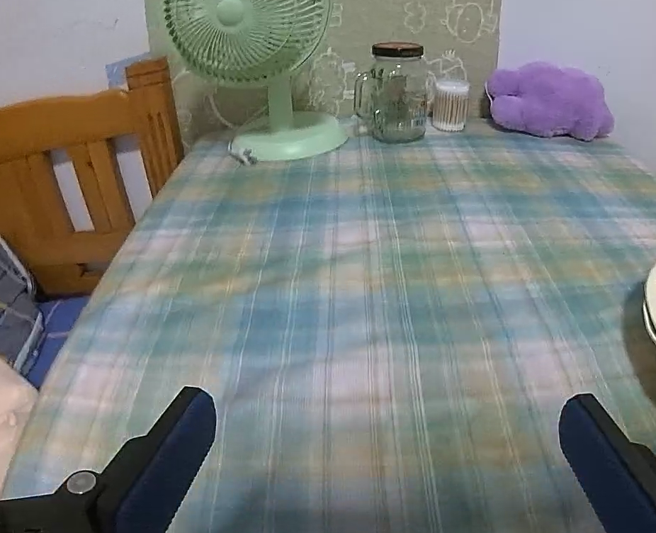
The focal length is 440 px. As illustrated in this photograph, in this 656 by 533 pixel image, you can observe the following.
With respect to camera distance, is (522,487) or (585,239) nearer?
(522,487)

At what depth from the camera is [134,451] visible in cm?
8.1

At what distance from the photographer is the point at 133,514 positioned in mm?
67

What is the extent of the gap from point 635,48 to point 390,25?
474 millimetres

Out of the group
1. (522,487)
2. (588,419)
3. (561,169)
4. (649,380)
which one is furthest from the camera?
(561,169)

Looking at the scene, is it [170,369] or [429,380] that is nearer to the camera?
[429,380]

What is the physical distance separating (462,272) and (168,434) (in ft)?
1.007

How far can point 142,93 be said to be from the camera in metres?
0.646

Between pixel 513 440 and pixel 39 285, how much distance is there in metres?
1.067

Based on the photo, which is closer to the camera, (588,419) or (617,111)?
(588,419)

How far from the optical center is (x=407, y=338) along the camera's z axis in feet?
0.980

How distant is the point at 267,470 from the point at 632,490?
0.202 metres

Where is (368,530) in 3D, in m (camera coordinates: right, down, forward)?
(0.017, 0.134, 0.192)

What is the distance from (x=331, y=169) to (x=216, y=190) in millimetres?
146

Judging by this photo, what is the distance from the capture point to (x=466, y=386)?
0.260 metres

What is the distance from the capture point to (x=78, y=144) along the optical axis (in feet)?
2.327

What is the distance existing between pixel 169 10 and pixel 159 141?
0.944 feet

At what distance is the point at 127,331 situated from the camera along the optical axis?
0.323 metres

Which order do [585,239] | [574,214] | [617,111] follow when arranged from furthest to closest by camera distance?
1. [617,111]
2. [574,214]
3. [585,239]

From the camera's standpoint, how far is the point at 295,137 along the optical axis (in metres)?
0.590

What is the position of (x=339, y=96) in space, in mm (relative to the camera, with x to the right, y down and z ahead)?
(14, -287, 696)

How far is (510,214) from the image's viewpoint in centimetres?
42.7

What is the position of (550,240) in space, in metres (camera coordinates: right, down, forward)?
(0.216, -0.026, 0.385)
